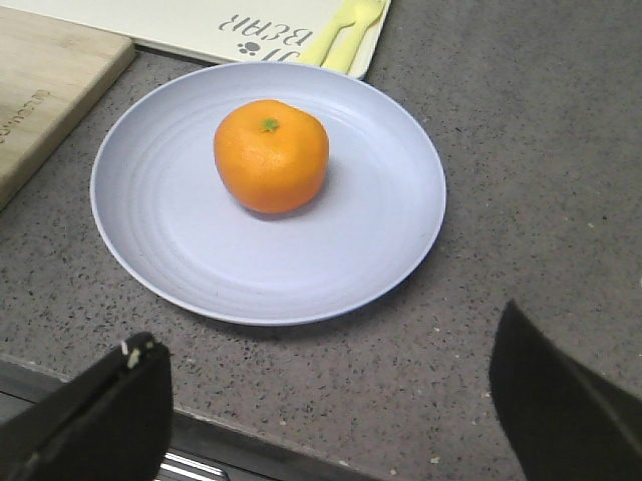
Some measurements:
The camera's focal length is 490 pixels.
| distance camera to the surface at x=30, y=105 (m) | 0.36 |
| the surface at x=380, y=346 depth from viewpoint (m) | 0.28 |
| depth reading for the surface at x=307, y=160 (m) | 0.30 |
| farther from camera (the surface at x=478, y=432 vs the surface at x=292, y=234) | surface at x=292, y=234 |
